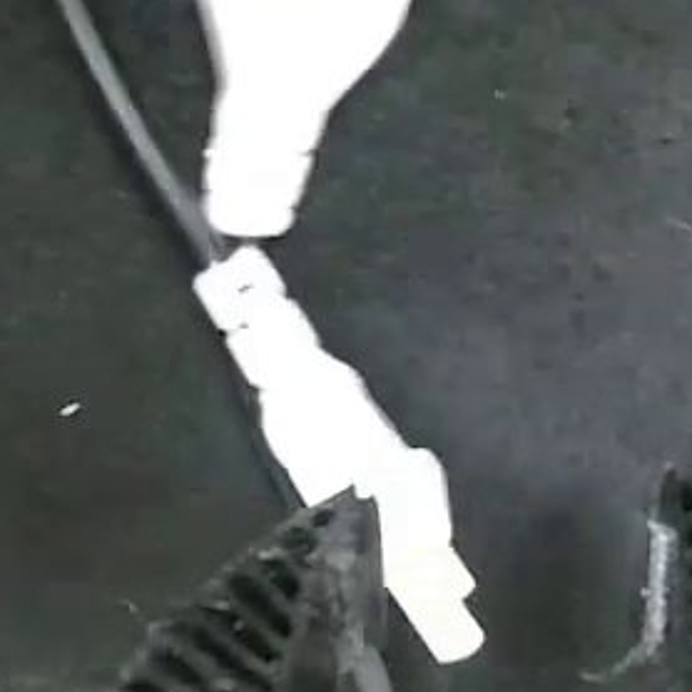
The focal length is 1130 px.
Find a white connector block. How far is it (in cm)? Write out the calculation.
Position in the image: (329, 436)
Edge pixels: (299, 494), (387, 421)
Apparent size = √((387 - 299)² + (494 - 421)²) = 114 px
Actual size ≈ 1.5 cm
Distance from the camera = focal length × actual size / apparent size = 1130 × 1.5 / 114 = 14.9 cm
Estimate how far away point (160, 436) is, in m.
0.142
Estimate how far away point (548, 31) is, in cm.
12.4
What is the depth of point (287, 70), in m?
0.118
